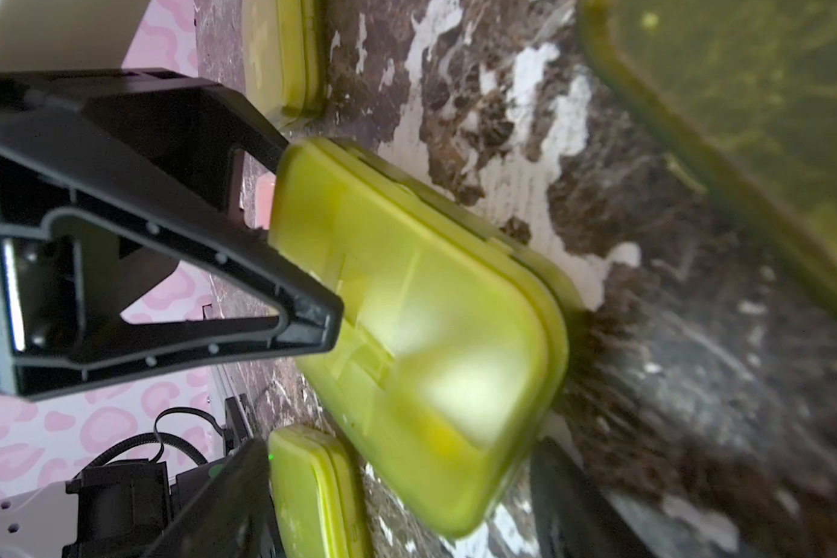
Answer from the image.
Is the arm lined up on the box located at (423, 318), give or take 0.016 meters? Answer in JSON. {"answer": false}
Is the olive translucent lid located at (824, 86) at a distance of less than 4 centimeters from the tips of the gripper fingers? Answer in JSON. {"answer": false}
